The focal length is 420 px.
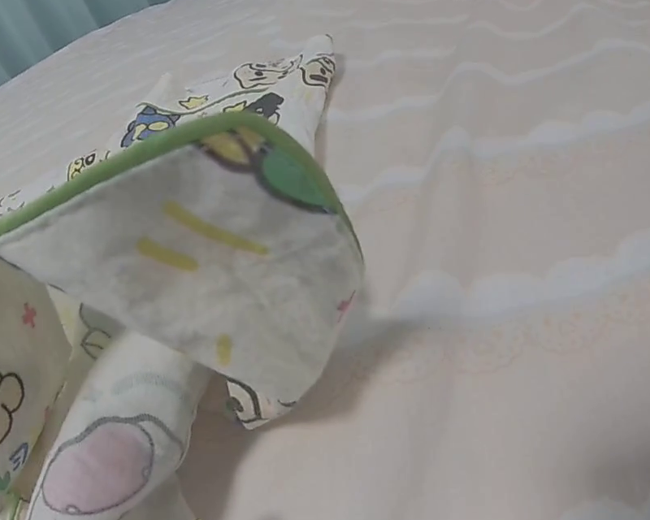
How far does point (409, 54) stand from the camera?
29.5cm

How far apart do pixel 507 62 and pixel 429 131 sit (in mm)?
98

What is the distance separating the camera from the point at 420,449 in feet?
0.335

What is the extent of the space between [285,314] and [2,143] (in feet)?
1.946

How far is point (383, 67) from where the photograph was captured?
28.4 centimetres

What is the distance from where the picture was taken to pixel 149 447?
0.086 metres

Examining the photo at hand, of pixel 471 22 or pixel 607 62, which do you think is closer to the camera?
pixel 607 62

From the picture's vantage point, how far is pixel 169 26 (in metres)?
0.649

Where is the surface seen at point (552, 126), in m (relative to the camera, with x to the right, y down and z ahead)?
(0.108, -0.068, 0.191)

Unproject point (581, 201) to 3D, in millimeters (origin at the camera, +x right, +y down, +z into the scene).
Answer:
(99, -26, 153)

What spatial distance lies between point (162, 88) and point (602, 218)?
29.1cm

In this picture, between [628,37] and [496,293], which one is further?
[628,37]

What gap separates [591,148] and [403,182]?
0.286ft

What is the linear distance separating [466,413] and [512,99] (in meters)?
0.178

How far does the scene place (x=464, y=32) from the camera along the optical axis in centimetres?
30.8

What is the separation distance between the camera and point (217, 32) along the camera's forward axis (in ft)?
1.597

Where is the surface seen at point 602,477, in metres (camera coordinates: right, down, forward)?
(0.072, 0.051, 0.085)

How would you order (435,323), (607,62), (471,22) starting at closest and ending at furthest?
(435,323)
(607,62)
(471,22)

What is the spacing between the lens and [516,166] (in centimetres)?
17.5

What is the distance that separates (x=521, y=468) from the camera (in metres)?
0.092

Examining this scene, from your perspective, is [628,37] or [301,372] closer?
[301,372]

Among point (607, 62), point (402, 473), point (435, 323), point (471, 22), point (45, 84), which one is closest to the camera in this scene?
point (402, 473)

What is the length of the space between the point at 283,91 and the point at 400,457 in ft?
0.721
